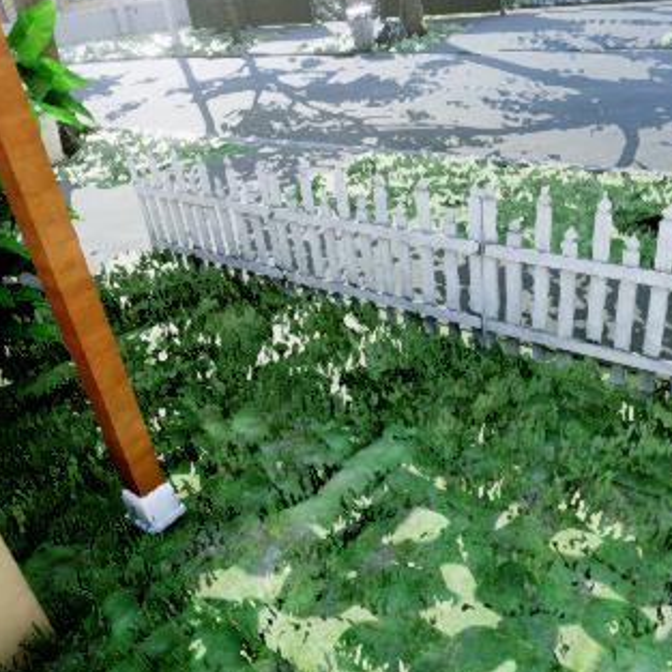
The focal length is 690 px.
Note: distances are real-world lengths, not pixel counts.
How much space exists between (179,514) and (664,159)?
7354mm

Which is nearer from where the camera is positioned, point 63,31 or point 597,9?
point 597,9

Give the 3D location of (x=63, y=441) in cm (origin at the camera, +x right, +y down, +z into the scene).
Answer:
(-186, 72, 460)

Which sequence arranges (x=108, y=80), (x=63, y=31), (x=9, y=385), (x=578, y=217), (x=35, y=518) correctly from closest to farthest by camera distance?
(x=35, y=518) < (x=9, y=385) < (x=578, y=217) < (x=108, y=80) < (x=63, y=31)

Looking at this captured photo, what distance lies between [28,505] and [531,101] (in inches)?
405

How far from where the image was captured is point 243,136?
12460mm

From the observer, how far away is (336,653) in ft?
9.62

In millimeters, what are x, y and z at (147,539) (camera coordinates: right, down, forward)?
(-1038, 1126, 3689)

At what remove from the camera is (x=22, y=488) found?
4.13 meters

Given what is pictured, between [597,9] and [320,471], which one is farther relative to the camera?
[597,9]

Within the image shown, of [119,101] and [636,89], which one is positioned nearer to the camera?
[636,89]

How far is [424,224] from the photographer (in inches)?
195

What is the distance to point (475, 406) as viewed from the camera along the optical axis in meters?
4.35

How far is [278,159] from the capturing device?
1058 cm

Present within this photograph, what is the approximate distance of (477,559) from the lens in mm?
3301

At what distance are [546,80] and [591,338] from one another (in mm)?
9677

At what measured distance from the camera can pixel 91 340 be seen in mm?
3195

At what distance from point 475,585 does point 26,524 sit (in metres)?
2.47

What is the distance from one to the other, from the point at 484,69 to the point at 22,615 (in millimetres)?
13856

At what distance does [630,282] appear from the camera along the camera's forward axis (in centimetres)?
416

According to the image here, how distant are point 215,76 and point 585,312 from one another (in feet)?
50.7

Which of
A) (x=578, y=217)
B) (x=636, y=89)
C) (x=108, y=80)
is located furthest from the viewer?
(x=108, y=80)

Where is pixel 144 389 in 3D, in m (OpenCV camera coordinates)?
(-1.38, 0.40, 4.93)
